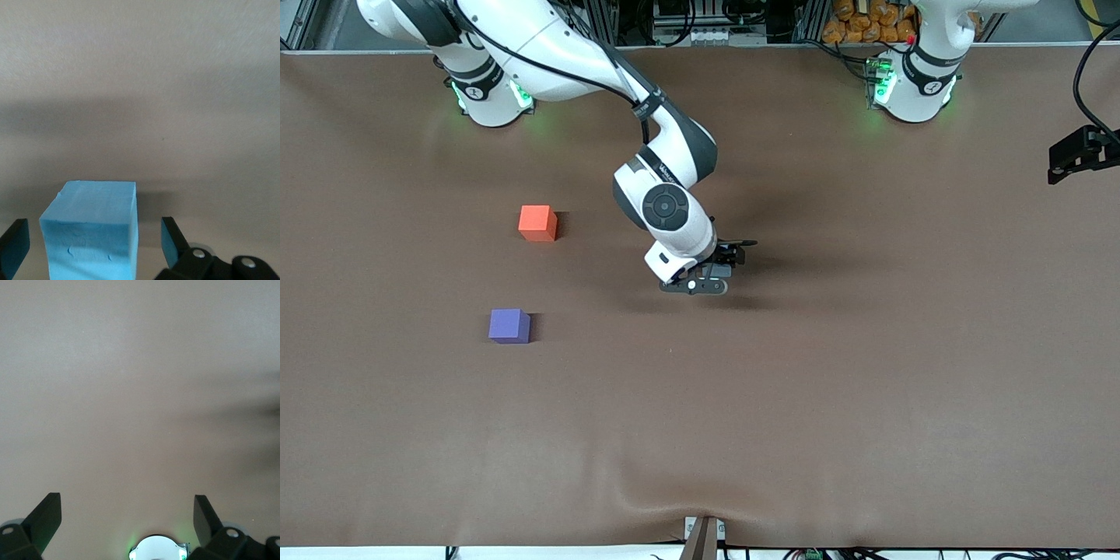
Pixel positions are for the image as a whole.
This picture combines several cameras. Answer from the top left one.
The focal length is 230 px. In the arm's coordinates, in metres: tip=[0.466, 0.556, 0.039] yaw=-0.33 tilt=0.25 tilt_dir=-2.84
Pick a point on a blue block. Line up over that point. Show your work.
Blue block: pixel (88, 230)
Spot straight below the gripper: (95, 222)
Gap right in the picture ≈ 0.003 m
Gap up in the picture ≈ 0.015 m, after correcting for the viewing angle (in raw pixels, the point is below the landing spot)
Picture right, in the arm's axes = (cos(yaw), sin(yaw)) = (cos(-0.33), sin(-0.33)) = (0.946, -0.324)
Picture up, in the arm's axes = (-sin(yaw), cos(yaw)) = (0.324, 0.946)
Move = gap right × picture right + gap up × picture up = 0.003 × (0.946, -0.324) + 0.015 × (0.324, 0.946) = (0.008, 0.013) m
Goal = tip + move = (0.466, 0.556) + (0.008, 0.013) = (0.474, 0.569) m
Distance to move = √(0.008² + 0.013²) = 0.015 m
Lined up before the move (within 0.02 m)? 0.015 < 0.02, so yes
